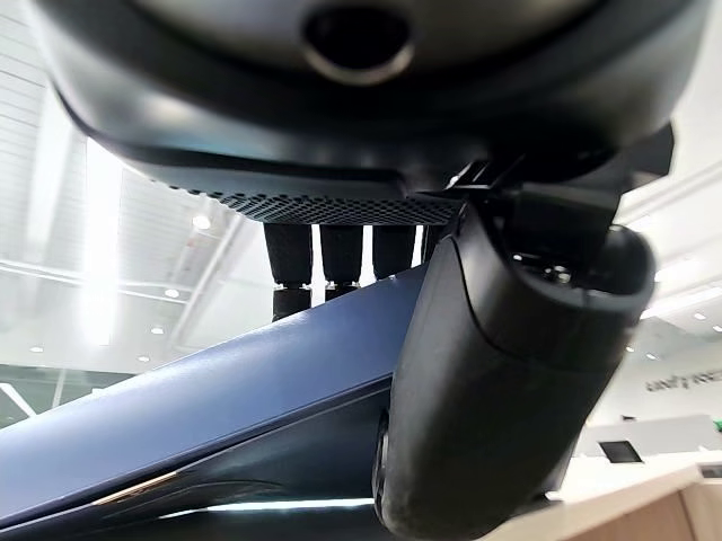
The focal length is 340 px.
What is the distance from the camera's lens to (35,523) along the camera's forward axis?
3.69 inches

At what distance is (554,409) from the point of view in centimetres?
6.0

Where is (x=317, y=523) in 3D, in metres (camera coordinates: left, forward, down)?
(0.021, 0.121, 0.085)

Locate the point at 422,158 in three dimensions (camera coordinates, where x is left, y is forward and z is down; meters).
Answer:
(-0.007, 0.055, -0.020)

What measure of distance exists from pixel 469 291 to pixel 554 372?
0.02m

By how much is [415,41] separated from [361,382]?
0.07 meters

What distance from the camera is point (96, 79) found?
0.157 ft

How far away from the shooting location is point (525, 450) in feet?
0.21

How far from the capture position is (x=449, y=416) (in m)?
0.07

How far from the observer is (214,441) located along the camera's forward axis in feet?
0.31

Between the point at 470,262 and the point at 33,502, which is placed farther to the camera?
the point at 33,502

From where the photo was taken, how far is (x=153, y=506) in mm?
103

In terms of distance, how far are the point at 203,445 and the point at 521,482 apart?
0.08 metres

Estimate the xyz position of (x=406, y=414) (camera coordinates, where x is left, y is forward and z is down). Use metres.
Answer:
(-0.006, 0.075, 0.029)

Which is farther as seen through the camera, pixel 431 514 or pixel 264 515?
pixel 264 515

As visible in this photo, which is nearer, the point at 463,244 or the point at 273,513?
the point at 463,244

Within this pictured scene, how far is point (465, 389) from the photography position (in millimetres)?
62

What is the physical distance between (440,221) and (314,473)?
0.297 ft

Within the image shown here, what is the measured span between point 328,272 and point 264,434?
0.07m

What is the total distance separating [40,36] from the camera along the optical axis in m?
0.04

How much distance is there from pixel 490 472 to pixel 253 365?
0.07 m
